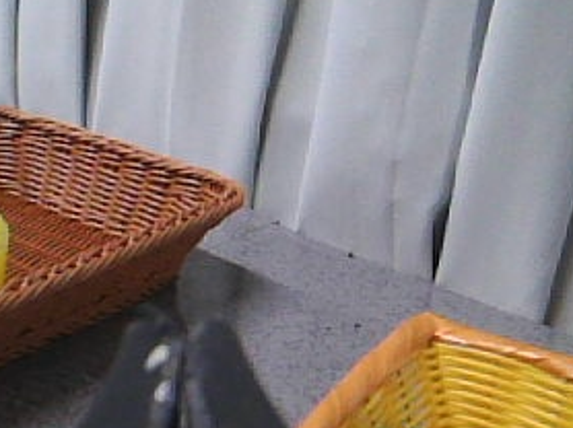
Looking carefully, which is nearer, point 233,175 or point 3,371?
point 3,371

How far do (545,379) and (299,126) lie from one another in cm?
34.2

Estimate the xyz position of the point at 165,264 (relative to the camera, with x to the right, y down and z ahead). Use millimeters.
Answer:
(-73, 31, 609)

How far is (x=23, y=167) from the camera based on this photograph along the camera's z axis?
72.4cm

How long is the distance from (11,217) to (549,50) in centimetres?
37.1

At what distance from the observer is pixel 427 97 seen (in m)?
0.697

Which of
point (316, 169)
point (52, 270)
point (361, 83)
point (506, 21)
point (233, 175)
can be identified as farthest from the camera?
point (233, 175)

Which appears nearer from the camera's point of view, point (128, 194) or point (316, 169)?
point (128, 194)

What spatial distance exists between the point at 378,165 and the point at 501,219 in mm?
90

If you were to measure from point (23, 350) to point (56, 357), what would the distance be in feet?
0.072

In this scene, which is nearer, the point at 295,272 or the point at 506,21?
the point at 506,21

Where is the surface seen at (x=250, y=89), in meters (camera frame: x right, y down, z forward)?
(-0.028, -0.098, 0.788)

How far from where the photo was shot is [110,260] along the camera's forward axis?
0.520m

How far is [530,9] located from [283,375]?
0.280 meters

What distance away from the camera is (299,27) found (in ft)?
2.548

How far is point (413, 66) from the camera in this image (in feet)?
2.276

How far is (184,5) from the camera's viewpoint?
781 millimetres

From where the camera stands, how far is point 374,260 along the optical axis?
75.8 centimetres

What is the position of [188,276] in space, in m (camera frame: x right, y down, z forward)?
(-0.065, 0.042, 0.674)

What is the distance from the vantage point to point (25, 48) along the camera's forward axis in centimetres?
89.2

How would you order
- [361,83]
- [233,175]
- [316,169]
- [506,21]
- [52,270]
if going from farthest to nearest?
1. [233,175]
2. [316,169]
3. [361,83]
4. [506,21]
5. [52,270]

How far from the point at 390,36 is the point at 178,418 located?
621mm

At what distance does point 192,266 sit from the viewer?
69.2 centimetres
